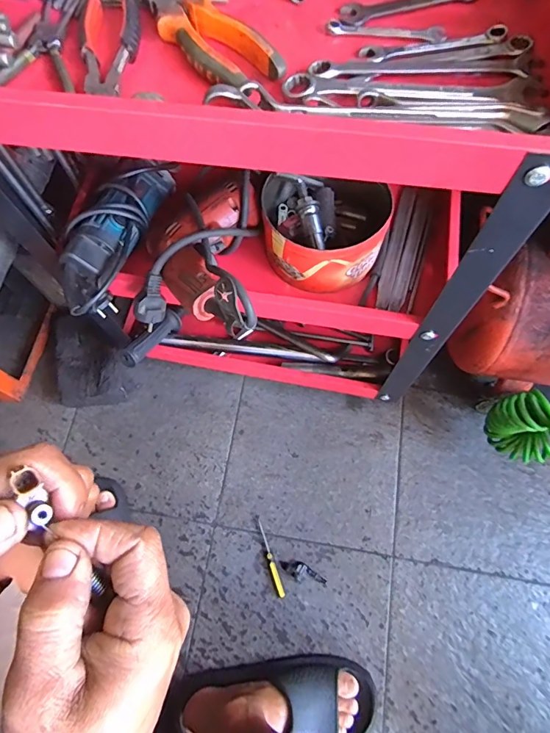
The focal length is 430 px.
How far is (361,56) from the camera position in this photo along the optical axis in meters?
0.353

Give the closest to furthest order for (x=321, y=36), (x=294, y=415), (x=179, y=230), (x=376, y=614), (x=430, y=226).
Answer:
(x=321, y=36), (x=179, y=230), (x=430, y=226), (x=376, y=614), (x=294, y=415)

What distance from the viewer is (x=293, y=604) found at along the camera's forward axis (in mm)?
665

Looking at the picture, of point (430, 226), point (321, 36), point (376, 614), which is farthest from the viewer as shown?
point (376, 614)

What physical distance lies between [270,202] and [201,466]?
1.482ft

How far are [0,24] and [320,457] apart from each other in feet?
2.173

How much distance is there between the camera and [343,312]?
1.715 feet

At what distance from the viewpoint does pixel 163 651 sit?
7.38 inches

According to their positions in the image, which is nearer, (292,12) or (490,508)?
(292,12)

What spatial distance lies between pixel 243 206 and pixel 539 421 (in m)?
0.471

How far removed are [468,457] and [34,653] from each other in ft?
2.366

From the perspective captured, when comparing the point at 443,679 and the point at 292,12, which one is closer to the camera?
the point at 292,12

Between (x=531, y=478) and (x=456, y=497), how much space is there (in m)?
0.137

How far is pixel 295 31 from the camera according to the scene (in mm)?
372

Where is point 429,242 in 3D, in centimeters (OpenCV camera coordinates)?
(20.6, -16.5, 56.7)

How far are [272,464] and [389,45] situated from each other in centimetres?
59.5

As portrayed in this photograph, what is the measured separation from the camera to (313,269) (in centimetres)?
49.7

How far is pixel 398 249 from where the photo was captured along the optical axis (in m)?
0.558

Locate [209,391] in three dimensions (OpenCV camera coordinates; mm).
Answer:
(-121, 46, 794)

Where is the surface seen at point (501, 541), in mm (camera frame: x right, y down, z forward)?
(364, 282, 686)

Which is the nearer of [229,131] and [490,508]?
[229,131]

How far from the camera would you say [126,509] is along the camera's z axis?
716 mm

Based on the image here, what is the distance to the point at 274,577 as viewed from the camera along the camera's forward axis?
2.181ft
